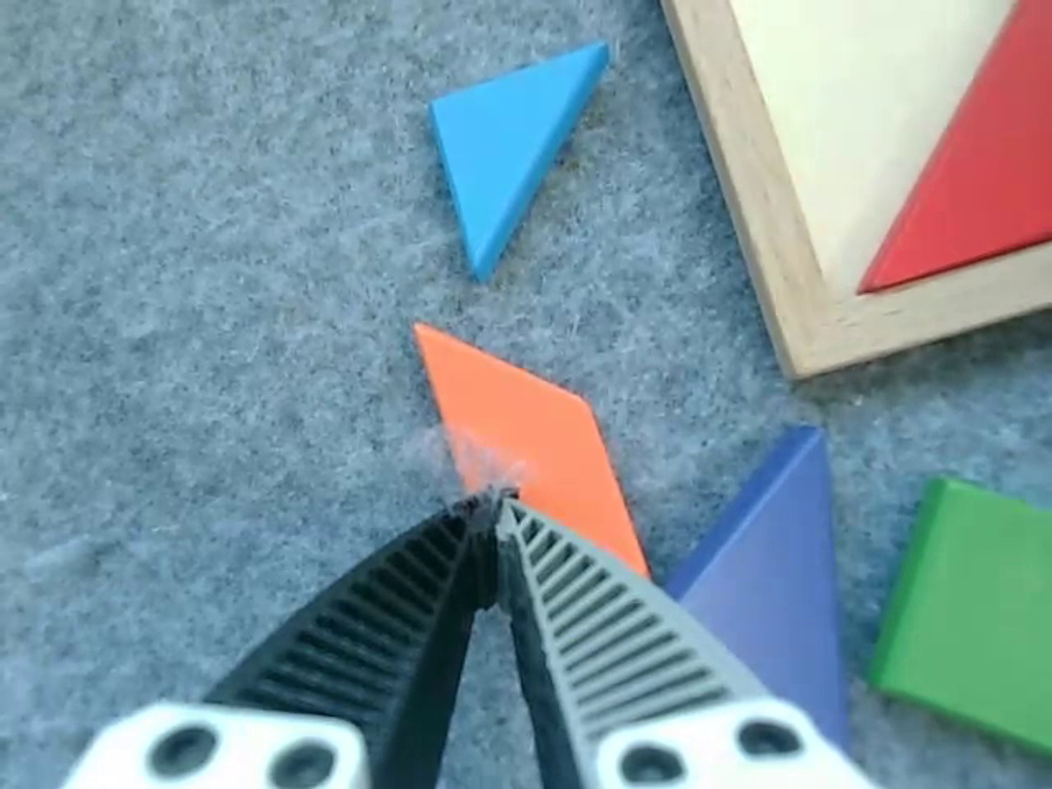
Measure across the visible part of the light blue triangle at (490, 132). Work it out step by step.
True size ≈ 2.5 cm
Opposite edges: (434, 100), (550, 166)
Size in pixels = √((550 − 434)² + (166 − 100)²) = 133 px
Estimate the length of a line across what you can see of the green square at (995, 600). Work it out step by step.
True size ≈ 3.3 cm
Opposite edges: (956, 716), (1027, 507)
Size in pixels = √((1027 − 956)² + (716 − 507)²) = 221 px
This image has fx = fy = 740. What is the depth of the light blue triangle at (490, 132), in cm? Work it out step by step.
Depth = focal length × true size / size in pixels = 740 × 2.5 / 133 = 13.9 cm
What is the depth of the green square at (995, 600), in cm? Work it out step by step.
Depth = focal length × true size / size in pixels = 740 × 3.3 / 221 = 11.0 cm
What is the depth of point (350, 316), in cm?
14.4
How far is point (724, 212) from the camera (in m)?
0.135
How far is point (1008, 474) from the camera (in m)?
0.124
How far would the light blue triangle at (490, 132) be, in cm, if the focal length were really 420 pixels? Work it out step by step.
Depth = focal length × true size / size in pixels = 420 × 2.5 / 133 = 7.9 cm
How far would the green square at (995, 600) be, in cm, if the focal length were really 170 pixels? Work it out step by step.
Depth = focal length × true size / size in pixels = 170 × 3.3 / 221 = 2.5 cm
